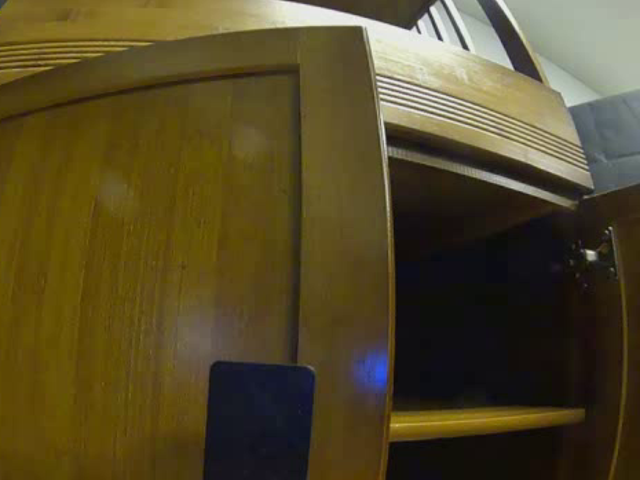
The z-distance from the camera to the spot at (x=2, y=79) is 0.233 meters.
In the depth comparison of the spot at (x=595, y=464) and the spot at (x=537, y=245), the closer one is the spot at (x=595, y=464).
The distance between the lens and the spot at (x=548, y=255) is 0.433 meters.
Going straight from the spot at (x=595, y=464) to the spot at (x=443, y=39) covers 0.759 meters.
